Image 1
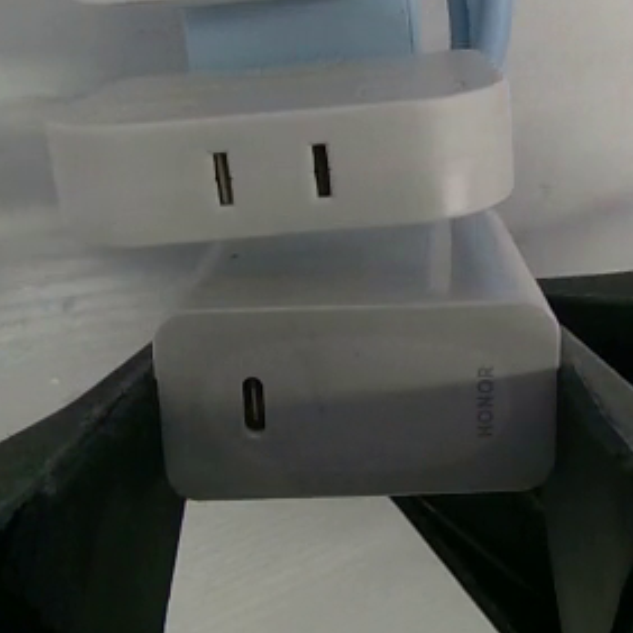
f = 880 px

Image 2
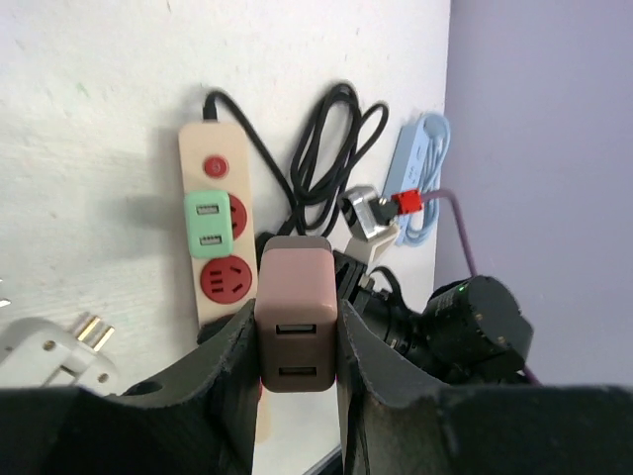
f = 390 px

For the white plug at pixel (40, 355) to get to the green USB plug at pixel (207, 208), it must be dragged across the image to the right.
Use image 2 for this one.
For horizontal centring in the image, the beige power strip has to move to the right.
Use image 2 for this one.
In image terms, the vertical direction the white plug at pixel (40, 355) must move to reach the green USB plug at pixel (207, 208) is up.
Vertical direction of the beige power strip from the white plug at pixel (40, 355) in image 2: up
